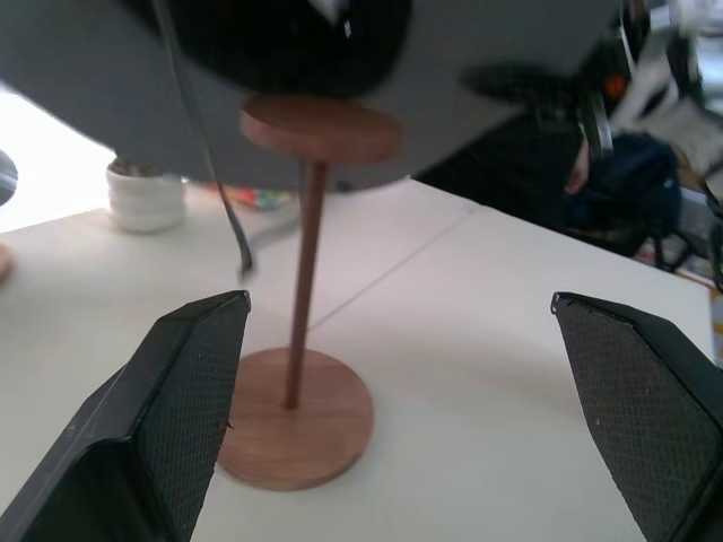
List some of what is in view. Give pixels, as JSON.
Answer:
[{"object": "stand", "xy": [303, 281]}]

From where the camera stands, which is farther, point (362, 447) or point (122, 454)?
point (362, 447)

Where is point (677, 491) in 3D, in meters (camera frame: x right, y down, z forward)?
(0.045, 0.031, 0.063)

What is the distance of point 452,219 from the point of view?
765 mm

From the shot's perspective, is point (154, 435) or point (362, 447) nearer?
point (154, 435)

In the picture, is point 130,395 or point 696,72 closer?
point 130,395

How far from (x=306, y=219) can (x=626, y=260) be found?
66.0 cm

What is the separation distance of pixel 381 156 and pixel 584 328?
0.537ft

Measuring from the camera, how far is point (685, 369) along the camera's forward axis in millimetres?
65

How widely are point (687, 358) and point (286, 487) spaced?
303 millimetres

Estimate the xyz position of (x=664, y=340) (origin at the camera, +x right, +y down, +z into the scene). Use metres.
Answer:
(0.049, 0.011, 0.071)

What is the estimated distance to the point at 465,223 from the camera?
2.512 feet

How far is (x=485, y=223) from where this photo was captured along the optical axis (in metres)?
0.779

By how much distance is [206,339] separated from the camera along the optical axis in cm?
7.8

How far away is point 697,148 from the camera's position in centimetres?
33.3

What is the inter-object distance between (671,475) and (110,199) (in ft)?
2.058

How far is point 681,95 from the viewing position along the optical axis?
30.5cm

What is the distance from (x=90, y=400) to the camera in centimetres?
6.3
